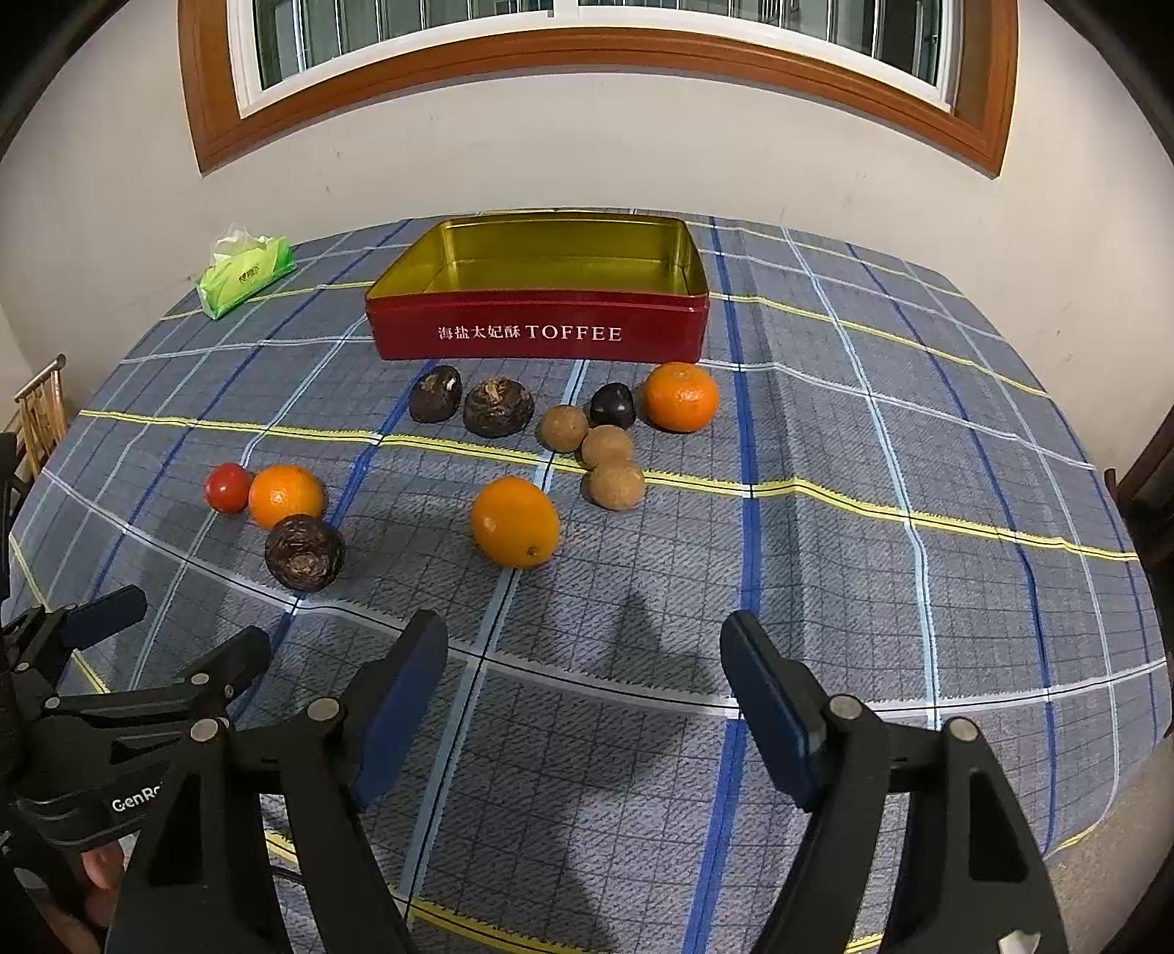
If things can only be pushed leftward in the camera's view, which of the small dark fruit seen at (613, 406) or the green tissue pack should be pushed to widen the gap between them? the green tissue pack
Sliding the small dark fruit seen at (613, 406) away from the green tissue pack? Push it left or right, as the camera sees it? right
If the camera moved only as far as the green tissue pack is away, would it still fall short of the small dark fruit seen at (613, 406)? no
